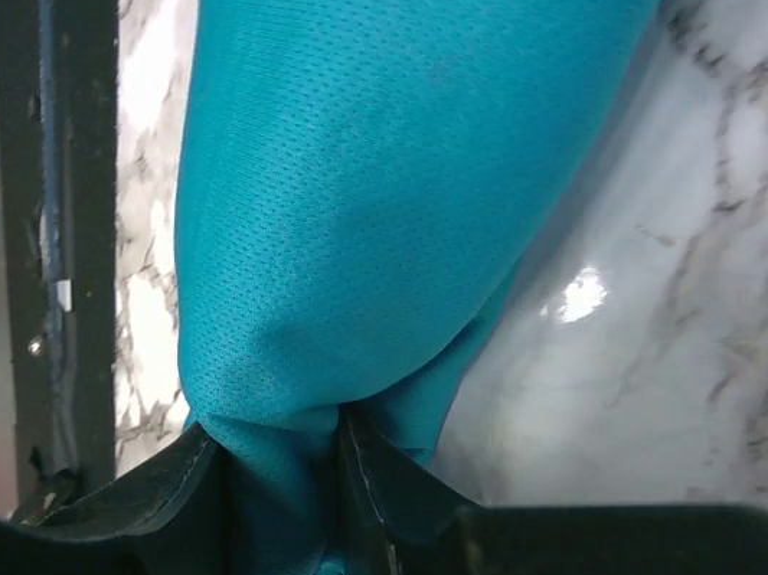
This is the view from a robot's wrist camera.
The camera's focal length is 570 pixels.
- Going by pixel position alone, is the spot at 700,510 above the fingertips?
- no
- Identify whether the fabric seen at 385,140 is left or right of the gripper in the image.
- right
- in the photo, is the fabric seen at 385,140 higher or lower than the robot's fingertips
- higher
